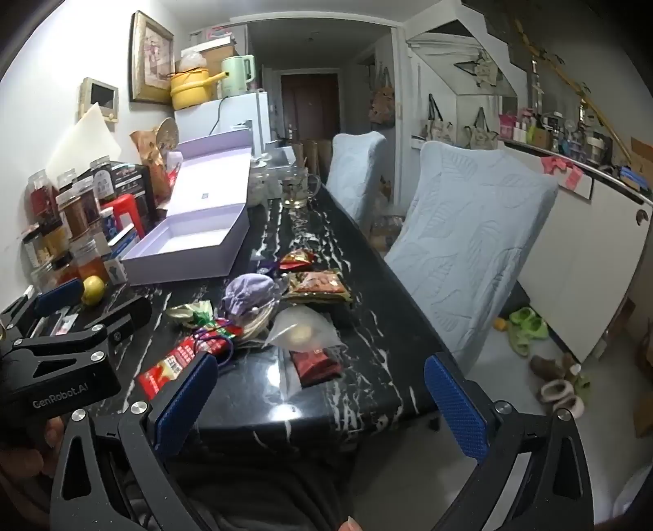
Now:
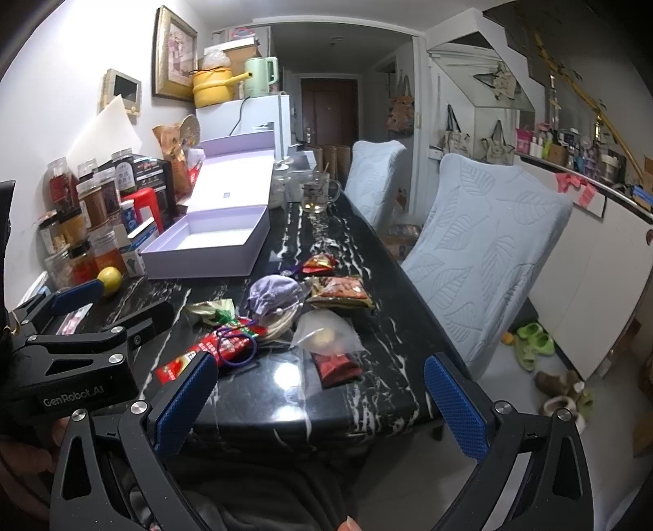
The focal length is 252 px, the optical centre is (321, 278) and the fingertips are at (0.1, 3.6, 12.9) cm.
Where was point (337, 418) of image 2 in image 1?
[317, 417]
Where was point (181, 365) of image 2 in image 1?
[161, 370]
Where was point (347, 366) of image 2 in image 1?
[326, 363]
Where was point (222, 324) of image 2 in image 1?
[200, 327]
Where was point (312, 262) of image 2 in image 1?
[289, 258]
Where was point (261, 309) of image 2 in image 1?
[236, 309]
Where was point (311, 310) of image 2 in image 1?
[288, 307]
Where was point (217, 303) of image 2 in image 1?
[196, 305]
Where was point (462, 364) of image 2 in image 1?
[450, 355]
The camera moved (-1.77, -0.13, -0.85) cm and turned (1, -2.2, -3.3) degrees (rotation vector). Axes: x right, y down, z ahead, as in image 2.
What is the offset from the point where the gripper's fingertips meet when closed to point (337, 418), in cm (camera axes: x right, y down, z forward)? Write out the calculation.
Same point in image 1: (317, 417)
Lens distortion: too large to triangulate
Estimated depth ≈ 20.6 cm
Right of the camera ≈ 1.5 cm
Down from the camera ≈ 12.8 cm
From the fingertips = (right, down, depth) - fingertips = (1.5, 12.8, 20.6) - (0.1, 3.6, 12.9) = (1.4, 9.2, 7.7) cm
Is that point where the fingertips would close? no
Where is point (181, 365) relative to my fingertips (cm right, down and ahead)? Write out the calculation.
Same point in image 1: (161, 370)
Lens distortion: too large to triangulate
Estimated depth ≈ 24.3 cm
Right of the camera ≈ -16.0 cm
Down from the camera ≈ 9.9 cm
From the fingertips = (right, down, depth) - fingertips = (-16.0, 9.9, 24.3) - (0.1, 3.6, 12.9) = (-16.1, 6.3, 11.4) cm
Is that point where the fingertips would close? no
